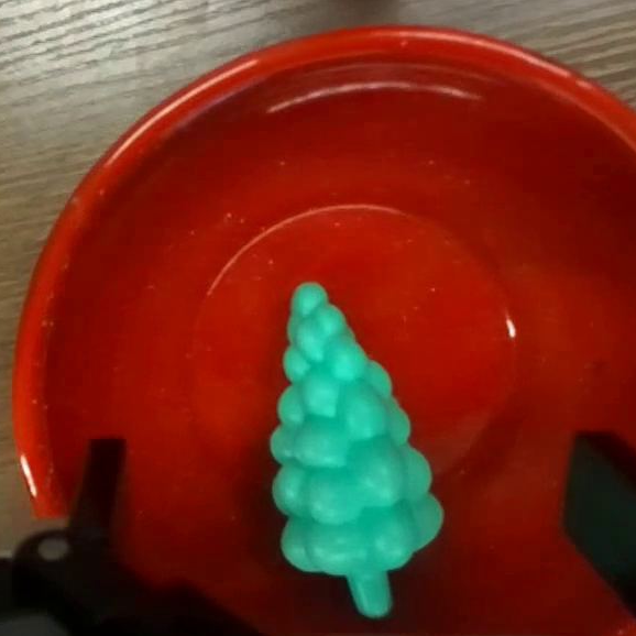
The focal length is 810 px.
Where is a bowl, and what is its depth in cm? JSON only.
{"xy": [382, 45], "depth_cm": 16.7}
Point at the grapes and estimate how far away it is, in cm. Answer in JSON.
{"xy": [354, 470], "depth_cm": 21.2}
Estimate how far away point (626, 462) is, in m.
0.144
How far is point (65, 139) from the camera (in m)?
0.233
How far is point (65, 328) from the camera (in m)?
0.196
